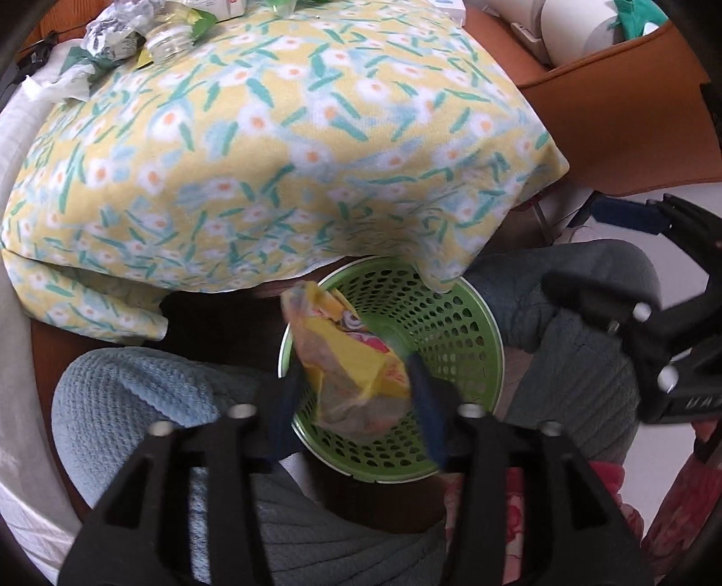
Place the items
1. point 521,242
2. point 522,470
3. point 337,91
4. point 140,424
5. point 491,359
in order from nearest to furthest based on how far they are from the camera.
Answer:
point 522,470
point 337,91
point 140,424
point 491,359
point 521,242

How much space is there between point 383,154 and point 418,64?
64 mm

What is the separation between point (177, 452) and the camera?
2.31 inches

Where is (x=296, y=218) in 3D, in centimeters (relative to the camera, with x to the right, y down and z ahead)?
(-4.0, -5.0, 17.9)

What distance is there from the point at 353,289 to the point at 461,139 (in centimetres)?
26.5

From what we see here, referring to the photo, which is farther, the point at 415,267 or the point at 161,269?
the point at 415,267

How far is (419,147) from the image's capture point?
124 millimetres

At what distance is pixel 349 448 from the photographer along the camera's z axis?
314 mm

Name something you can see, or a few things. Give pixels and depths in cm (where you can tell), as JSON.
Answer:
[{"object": "crumpled yellow wrapper", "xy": [351, 361]}, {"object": "green perforated basket", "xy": [492, 342], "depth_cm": 31.5}, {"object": "yellow floral cloth", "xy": [279, 135], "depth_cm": 10.5}]

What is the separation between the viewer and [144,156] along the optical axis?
9.0cm

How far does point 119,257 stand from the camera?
14.2cm

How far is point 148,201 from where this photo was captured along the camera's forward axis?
0.109 m

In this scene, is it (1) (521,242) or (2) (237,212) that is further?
(1) (521,242)

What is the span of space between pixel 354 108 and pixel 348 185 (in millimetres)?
47

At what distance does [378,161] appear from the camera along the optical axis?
129 mm

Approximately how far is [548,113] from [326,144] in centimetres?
25.6

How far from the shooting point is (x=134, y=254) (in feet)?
0.486

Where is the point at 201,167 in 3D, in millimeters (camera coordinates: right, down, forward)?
(-71, -59, 105)
